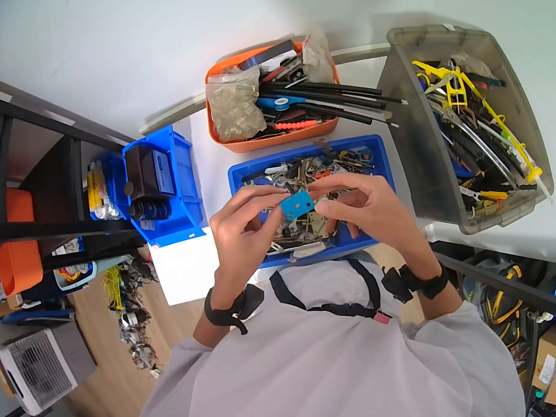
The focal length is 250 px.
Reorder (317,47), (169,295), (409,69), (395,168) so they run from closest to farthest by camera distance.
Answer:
1. (409,69)
2. (317,47)
3. (395,168)
4. (169,295)

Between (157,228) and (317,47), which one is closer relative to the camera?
(317,47)

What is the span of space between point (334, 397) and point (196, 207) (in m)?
0.635

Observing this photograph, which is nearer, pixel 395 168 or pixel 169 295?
pixel 395 168

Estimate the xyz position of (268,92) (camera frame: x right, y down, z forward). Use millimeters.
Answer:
(-34, -329, 663)

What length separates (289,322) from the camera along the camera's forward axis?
0.373 meters

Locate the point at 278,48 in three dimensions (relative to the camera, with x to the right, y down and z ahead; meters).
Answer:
(-0.011, -0.446, 0.600)

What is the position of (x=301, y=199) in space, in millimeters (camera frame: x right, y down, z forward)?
(28, -11, 297)

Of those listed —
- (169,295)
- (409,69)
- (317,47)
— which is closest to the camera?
(409,69)

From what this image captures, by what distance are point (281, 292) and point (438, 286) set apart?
320 millimetres

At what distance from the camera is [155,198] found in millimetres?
692

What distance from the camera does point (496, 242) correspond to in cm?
67.7

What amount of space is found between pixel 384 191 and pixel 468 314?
0.858 feet

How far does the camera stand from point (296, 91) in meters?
0.622

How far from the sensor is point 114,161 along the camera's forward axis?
2.865ft

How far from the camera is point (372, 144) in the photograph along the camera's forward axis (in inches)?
26.02

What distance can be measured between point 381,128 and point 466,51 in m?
0.377

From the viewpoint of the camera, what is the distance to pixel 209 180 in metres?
0.773

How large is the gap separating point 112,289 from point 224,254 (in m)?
1.837

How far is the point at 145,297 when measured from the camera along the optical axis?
5.299ft

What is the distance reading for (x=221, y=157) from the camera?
0.779 metres

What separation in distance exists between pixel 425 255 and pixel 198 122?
76.3cm

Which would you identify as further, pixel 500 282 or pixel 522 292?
pixel 500 282
